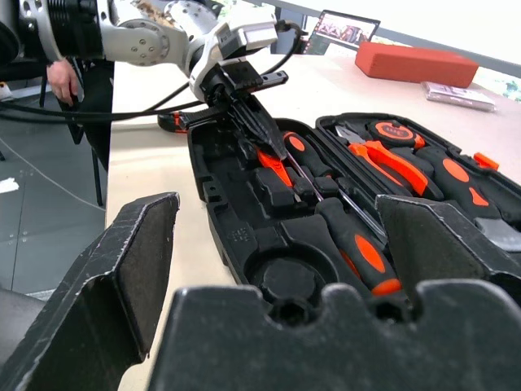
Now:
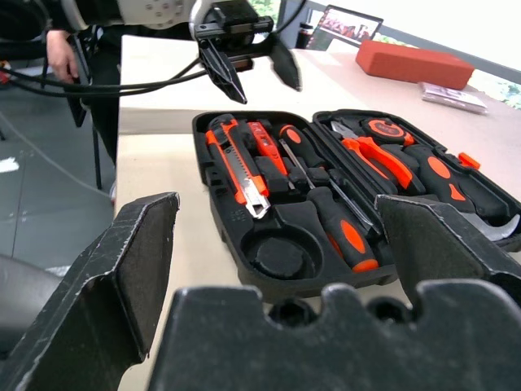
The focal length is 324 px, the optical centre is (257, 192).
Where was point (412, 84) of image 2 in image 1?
[415, 84]
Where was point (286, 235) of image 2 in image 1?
[295, 255]
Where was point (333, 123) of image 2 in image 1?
[337, 128]
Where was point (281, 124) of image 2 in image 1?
[282, 131]
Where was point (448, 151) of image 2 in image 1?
[462, 152]
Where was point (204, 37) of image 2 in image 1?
moved
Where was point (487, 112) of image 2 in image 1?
[496, 109]
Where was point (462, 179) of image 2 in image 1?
[482, 182]
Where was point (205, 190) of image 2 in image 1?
[203, 207]
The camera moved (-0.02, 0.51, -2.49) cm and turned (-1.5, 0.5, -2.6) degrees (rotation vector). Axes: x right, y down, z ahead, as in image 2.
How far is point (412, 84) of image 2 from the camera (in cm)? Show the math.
In image 1: (415, 84)
Lens distortion: small
Corrected for the turn = (415, 84) rotated by (1.5, -0.5, 2.6) degrees = (418, 82)
Disparity in x = 418 - 412 = 6 px, too small to triangulate
Depth by eye ≈ 69.9 cm
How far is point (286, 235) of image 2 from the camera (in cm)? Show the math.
In image 1: (295, 255)
Lens distortion: small
Corrected for the turn = (295, 255) rotated by (1.5, -0.5, 2.6) degrees = (289, 248)
Disparity in y = 248 - 235 = 13 px
Pixels from centre = 248 - 192 = 56 px
Depth = (focal length · move down - pixels from centre · move ahead) / disparity = (324 · 0.51 - 56 · (-2.49)) / 13 = (165.24 - (-139.44)) / 13 = 304.68 / 13 = 23.4 cm
